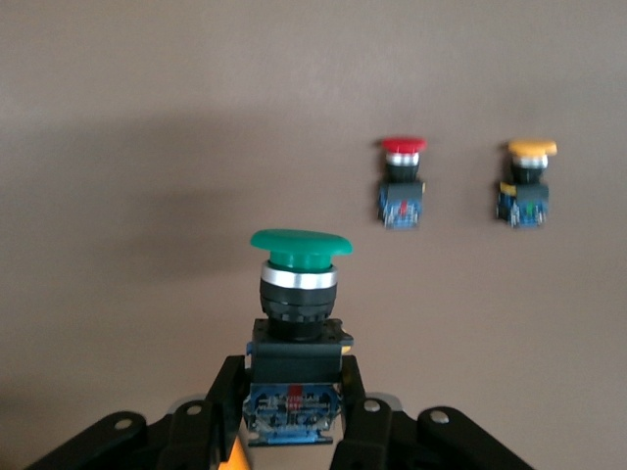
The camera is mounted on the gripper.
Query: Based on this photo, what's the distance between point (463, 262) and point (275, 15) (cm)? No need to be exact. Just the number.
Result: 29
Query: Which has more distance from the camera: point (36, 184) or point (598, 313)?
Result: point (598, 313)
Query: Estimate, in the real 3D scene, the distance from point (167, 219) to point (602, 24). Report lengths in cm. No need to be exact. Just the number.
Result: 41
Query: Distance, point (390, 339) to point (598, 313) (cm)? No need to be exact. Just the number.
Result: 25
Query: Which one is more in the foreground, point (275, 15) or point (463, 262)?
Result: point (275, 15)
Query: Checking: how far is point (602, 24) from my camera right now (cm)? No need to be exact. Just the number.
Result: 32
Query: Is point (390, 339) set back farther from the camera than point (167, 219)?
Result: yes
